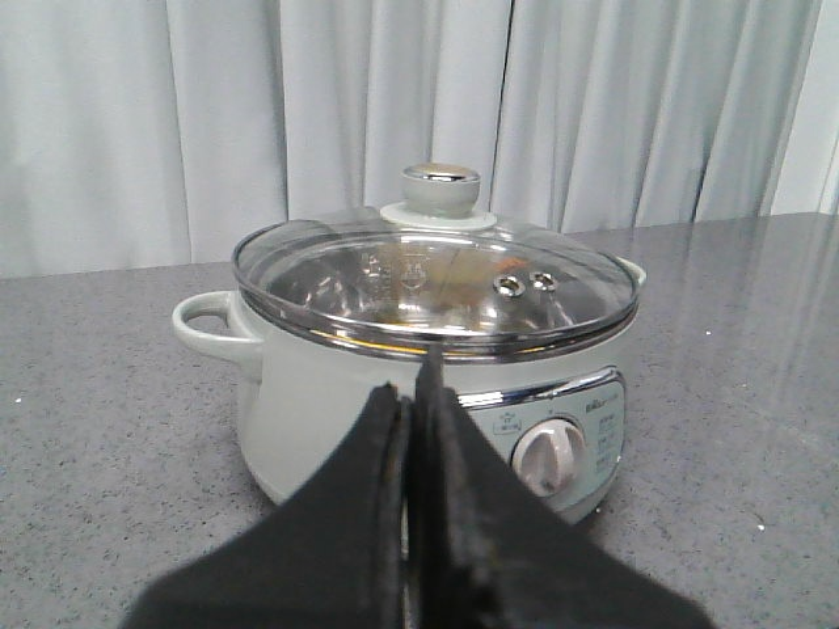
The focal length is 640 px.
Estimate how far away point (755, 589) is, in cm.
34.7
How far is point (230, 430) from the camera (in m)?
0.462
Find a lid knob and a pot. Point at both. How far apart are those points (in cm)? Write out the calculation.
Lid knob: pixel (441, 190), depth ≈ 36.0 cm
Pot: pixel (560, 330), depth ≈ 30.0 cm
Offset across the image ≈ 9.2 cm
Depth offset = 36.0 − 30.0 = 6.0 cm
Distance = √(offset across the image² + depth offset²) = √(9.2² + 6.0²) = 11.0 cm
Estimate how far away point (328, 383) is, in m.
0.306
